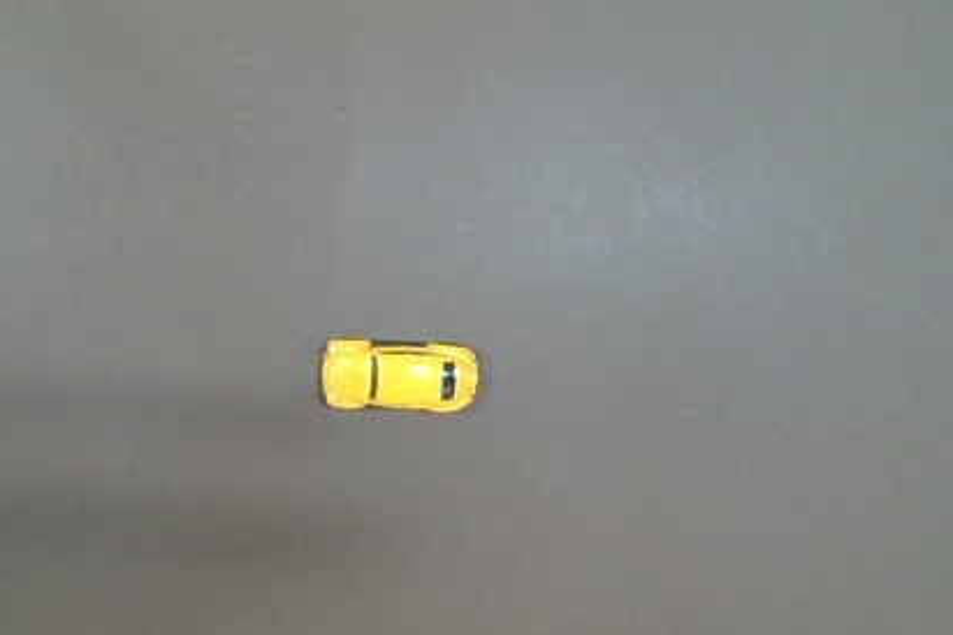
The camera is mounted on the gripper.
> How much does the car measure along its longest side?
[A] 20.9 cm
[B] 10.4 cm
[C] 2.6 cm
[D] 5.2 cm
[B] 10.4 cm
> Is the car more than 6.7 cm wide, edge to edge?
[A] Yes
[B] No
[B] No
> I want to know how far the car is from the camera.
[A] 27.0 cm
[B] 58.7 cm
[B] 58.7 cm
